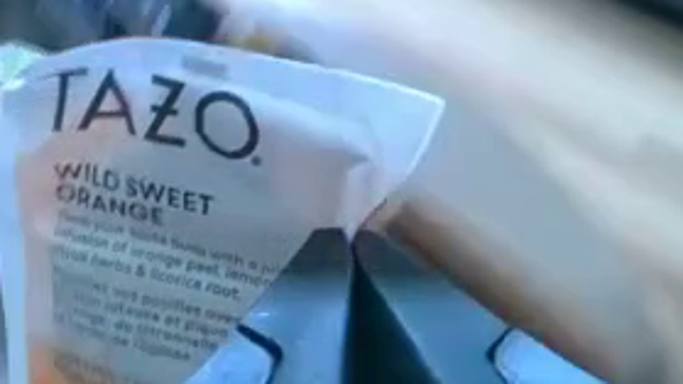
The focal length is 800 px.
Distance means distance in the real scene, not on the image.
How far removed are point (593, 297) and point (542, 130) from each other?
7.8cm

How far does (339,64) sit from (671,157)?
139 mm

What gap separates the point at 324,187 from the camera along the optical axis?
0.107 m

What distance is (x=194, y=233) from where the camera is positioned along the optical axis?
111 millimetres

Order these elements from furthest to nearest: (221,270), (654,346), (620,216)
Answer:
(620,216)
(654,346)
(221,270)

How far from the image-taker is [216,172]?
0.110 meters

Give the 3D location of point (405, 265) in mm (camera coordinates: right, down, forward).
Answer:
(7, 8, 92)

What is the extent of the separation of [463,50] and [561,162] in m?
0.072

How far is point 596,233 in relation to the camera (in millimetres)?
295

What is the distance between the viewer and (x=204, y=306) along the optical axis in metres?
0.112

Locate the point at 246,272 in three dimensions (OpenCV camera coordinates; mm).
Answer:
(-13, 11, 111)

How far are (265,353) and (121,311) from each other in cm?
5.1

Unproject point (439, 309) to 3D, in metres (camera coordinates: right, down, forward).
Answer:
(0.010, 0.011, 0.081)

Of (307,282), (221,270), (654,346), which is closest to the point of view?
(307,282)

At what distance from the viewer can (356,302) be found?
8.7 centimetres

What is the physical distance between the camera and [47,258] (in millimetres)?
116

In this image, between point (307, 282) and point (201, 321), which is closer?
point (307, 282)

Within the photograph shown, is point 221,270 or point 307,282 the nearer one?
point 307,282

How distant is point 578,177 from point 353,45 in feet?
0.366

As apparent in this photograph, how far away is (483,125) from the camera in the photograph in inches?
12.86

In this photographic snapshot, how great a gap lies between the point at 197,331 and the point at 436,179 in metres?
0.201

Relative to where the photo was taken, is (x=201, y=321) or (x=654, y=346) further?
(x=654, y=346)

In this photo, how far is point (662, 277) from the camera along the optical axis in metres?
0.285
